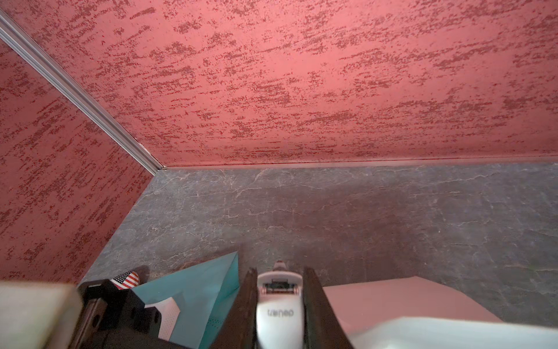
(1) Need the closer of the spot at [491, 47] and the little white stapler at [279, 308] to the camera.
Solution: little white stapler at [279, 308]
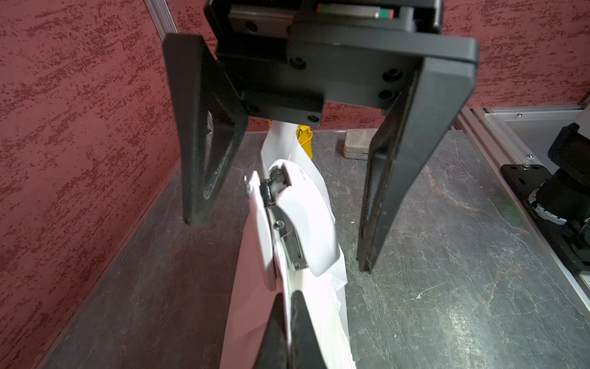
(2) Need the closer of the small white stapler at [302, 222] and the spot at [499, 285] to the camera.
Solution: small white stapler at [302, 222]
